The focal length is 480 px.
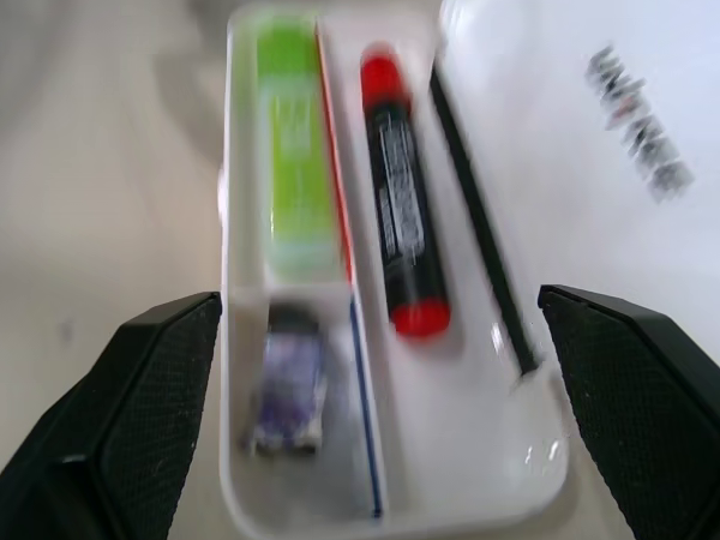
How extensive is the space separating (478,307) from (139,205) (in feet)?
0.43

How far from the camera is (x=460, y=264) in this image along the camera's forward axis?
0.559 ft

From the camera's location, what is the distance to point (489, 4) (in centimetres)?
19.2

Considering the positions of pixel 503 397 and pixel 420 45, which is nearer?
pixel 503 397

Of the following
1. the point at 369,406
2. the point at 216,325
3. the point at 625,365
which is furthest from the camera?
the point at 369,406

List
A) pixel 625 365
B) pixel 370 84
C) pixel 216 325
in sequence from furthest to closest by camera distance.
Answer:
pixel 370 84 > pixel 216 325 > pixel 625 365

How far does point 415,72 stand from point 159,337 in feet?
0.59

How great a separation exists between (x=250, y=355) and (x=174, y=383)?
0.08 metres

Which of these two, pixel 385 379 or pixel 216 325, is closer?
pixel 216 325

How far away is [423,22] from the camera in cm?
21.0

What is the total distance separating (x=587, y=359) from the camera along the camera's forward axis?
0.09 meters

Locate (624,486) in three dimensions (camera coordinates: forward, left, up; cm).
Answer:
(7.4, -4.1, -3.4)

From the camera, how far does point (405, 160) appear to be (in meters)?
0.17

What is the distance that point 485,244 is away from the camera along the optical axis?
0.16 metres

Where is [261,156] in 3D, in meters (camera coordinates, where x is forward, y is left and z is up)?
(0.178, 0.038, 0.043)

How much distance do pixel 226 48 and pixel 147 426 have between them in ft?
0.66

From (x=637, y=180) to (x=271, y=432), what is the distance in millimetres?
121

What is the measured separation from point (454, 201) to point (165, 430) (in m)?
0.14

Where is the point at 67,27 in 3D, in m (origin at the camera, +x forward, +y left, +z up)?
(0.214, 0.138, 0.114)

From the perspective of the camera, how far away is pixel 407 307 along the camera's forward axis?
5.83 inches

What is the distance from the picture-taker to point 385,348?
153 millimetres

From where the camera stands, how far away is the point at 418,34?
8.27 inches

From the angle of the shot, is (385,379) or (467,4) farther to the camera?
(467,4)
